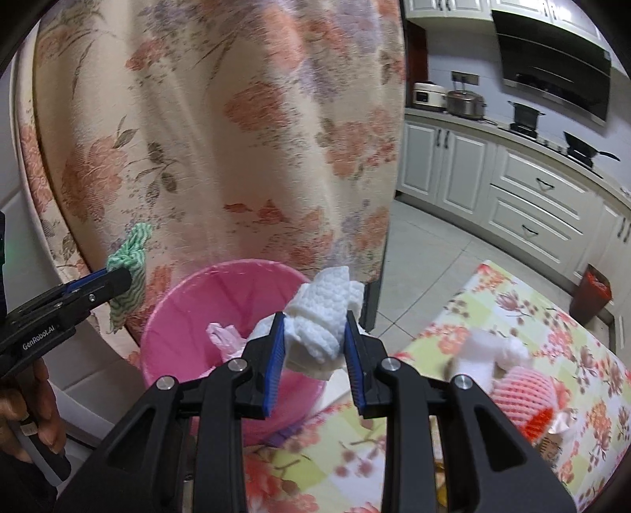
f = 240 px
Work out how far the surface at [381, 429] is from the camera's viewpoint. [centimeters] About 21.5 centimeters from the camera.
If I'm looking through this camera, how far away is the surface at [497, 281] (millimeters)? Its depth is about 362 millimeters.
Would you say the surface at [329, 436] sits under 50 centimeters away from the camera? Yes
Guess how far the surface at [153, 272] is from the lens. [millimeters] Roughly 279 millimeters.
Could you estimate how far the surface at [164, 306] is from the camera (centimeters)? Looks like 28.8 centimeters.
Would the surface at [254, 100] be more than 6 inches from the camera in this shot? Yes
